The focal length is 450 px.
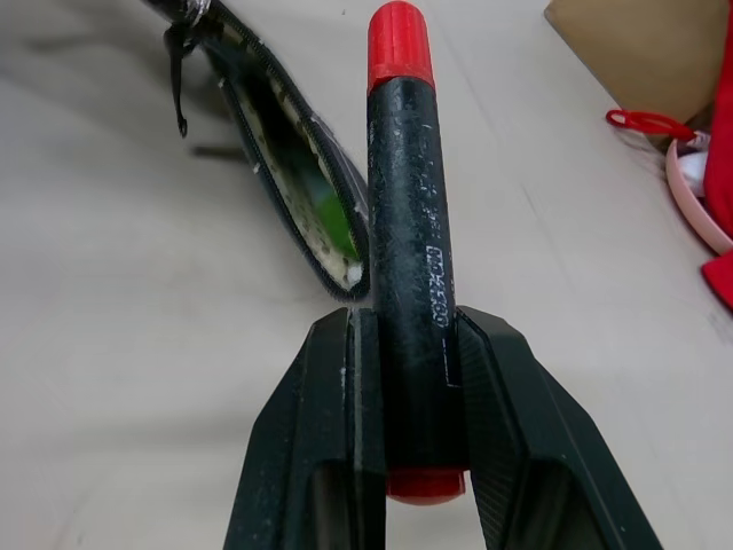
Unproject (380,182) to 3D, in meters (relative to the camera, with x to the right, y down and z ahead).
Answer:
(0.005, -0.021, 0.102)

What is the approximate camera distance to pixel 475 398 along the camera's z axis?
0.072 m

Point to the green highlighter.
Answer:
(333,211)

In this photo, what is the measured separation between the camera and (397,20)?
12.0cm

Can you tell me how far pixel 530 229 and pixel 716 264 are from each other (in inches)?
7.63

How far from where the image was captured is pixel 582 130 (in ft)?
1.506

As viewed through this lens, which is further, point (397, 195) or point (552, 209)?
point (552, 209)

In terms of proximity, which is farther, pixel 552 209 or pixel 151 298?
pixel 552 209

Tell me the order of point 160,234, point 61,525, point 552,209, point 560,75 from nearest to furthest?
point 61,525, point 160,234, point 552,209, point 560,75

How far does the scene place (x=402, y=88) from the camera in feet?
0.363

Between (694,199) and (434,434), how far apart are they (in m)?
0.465

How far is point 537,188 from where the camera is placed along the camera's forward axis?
0.377 metres

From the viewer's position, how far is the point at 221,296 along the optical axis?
0.766 feet

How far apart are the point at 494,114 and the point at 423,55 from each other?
324mm

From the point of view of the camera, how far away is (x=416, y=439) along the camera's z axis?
76mm

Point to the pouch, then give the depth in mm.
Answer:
(291,172), 230 mm

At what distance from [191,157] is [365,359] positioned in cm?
22.8

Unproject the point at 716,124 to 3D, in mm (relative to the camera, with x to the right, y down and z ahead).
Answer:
(362, -152, 453)

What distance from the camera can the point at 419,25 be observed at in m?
0.122
